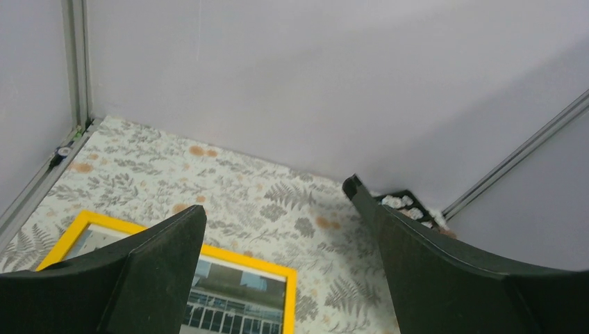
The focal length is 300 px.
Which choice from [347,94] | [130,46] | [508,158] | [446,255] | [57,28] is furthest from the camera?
[508,158]

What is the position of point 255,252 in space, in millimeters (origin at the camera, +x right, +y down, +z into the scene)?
(-90, 181, 657)

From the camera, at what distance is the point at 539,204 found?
0.838 m

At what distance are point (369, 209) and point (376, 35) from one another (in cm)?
37.8

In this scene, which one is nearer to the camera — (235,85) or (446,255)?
(446,255)

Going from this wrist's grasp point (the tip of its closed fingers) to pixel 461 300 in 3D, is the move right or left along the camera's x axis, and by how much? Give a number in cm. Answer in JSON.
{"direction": "right", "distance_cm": 4.3}

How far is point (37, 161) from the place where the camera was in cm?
61.4

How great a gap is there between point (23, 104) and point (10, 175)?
0.134 metres

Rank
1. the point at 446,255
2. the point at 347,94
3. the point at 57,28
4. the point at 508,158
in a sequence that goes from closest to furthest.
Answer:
the point at 446,255
the point at 57,28
the point at 347,94
the point at 508,158

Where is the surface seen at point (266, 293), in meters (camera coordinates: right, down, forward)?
(-0.060, 0.247, 0.599)

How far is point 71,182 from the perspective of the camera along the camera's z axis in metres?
0.597

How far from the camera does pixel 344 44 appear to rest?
0.659 meters

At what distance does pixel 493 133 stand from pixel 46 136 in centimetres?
112.4

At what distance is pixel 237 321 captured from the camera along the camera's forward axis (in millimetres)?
539

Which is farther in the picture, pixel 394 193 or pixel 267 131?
pixel 394 193

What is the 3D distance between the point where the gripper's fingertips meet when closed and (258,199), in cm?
63.0

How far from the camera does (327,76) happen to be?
708 mm

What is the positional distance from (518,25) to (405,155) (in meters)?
0.406

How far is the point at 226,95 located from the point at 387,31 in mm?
397

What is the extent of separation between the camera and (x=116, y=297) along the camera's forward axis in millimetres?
74

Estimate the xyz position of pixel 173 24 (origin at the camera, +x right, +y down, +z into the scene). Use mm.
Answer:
(-251, -300, 610)

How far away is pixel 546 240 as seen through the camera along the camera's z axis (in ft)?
2.617

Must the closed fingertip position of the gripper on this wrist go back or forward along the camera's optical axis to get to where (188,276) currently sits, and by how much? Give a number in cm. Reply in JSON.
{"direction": "back", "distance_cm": 2.5}

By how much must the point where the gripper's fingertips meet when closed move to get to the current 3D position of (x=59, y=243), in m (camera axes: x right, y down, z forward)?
(-0.401, 0.106, 0.353)

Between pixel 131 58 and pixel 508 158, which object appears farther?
pixel 508 158

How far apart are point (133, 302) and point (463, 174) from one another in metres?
1.076

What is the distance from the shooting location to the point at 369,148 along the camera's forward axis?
0.877m
